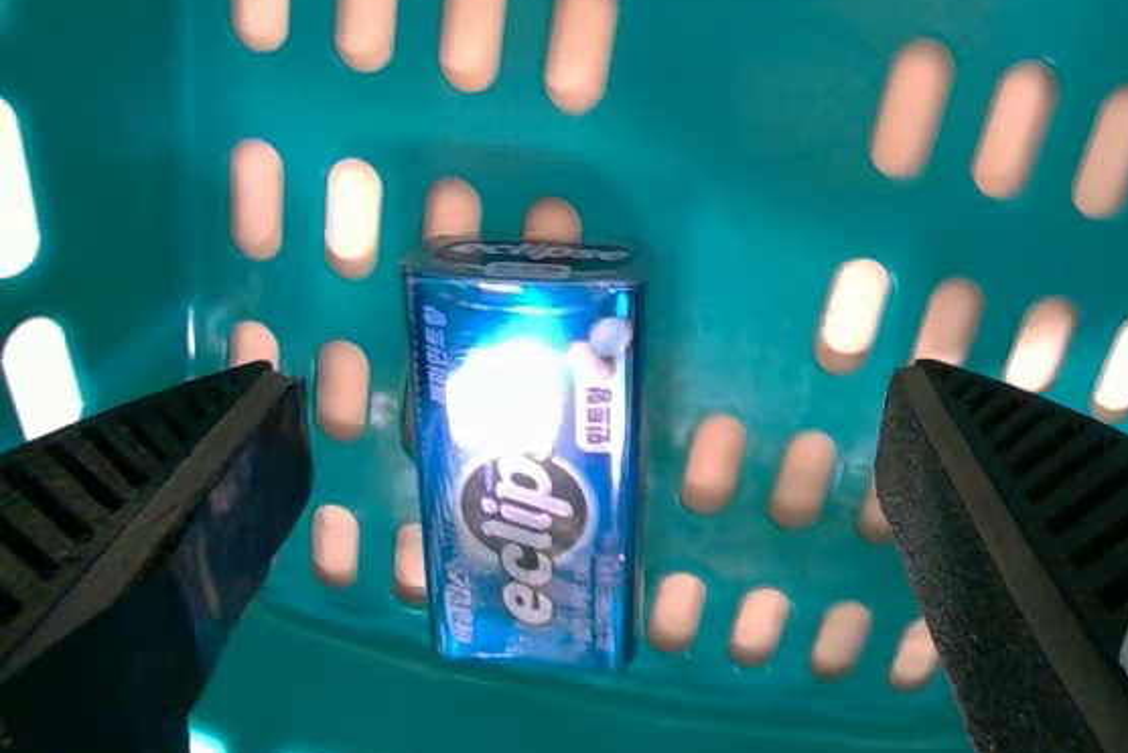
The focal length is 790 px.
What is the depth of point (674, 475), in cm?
15.7
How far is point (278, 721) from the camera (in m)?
0.16
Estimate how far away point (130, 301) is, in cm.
13.7
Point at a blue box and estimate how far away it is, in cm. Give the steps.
Pixel: (524, 327)
Endpoints: (417, 453), (638, 455)
Apparent span = √((638 − 417)² + (455 − 453)²) = 221 px
True span ≈ 3.7 cm
Depth = focal length × true span / apparent span = 790 × 3.7 / 221 = 13.2 cm
